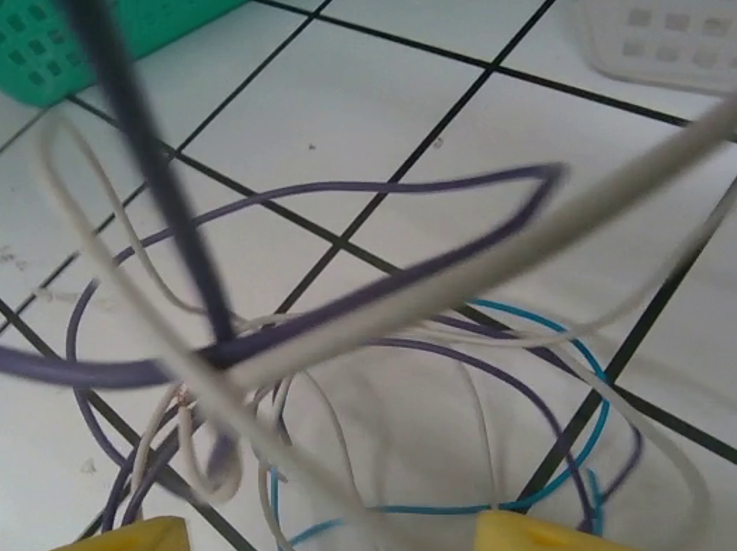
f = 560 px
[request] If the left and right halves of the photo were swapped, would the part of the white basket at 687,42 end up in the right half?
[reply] no
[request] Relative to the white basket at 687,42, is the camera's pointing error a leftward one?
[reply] yes
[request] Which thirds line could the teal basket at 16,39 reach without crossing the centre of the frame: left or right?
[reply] left
